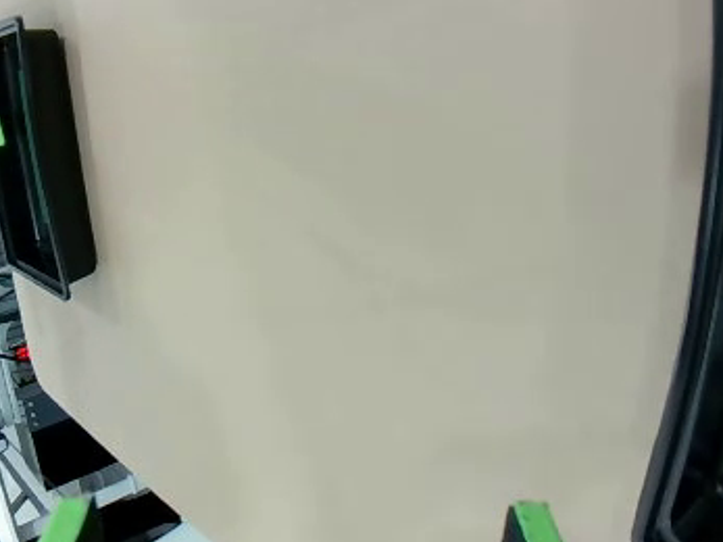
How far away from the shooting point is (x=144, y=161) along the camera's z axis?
1.300 ft

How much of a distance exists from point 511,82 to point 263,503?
0.28 metres

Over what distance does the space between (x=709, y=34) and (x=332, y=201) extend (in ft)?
0.53

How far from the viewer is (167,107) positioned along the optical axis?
0.36 m

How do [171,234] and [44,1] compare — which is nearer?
[171,234]

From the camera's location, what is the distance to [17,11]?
0.49 metres

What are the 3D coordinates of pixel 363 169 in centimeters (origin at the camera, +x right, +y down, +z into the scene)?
(0.1, -3.7, 27.4)

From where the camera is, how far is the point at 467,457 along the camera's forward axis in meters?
0.27

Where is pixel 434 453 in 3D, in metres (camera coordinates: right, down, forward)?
(0.029, 0.071, 0.286)

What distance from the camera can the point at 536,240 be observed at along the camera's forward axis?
0.23 m

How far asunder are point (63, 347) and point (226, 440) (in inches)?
9.93

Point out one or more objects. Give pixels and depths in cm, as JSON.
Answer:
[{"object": "table", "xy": [357, 103], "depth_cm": 26.8}]

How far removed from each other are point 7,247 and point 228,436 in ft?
0.89

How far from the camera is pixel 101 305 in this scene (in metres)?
0.50

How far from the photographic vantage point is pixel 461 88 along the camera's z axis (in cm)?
23.2

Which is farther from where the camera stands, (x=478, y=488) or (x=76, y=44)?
(x=76, y=44)

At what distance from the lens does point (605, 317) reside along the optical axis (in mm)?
215
